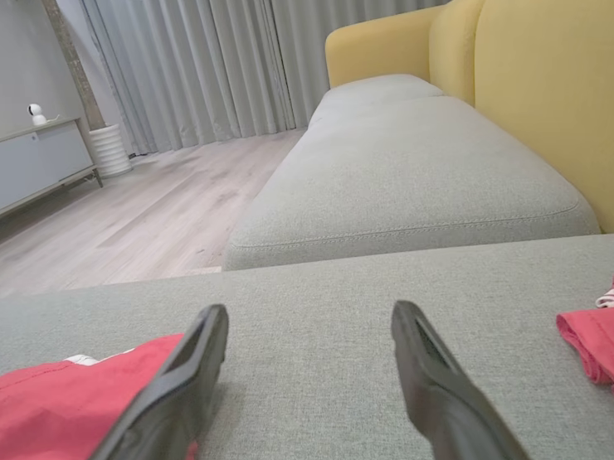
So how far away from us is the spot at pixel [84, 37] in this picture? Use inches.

~139.9 in

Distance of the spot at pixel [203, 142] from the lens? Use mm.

~3909 mm

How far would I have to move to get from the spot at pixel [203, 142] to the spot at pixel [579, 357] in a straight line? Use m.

~3.937 m

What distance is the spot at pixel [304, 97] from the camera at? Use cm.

~362.6 cm

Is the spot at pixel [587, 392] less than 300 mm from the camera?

yes

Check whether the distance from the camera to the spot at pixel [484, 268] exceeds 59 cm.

no

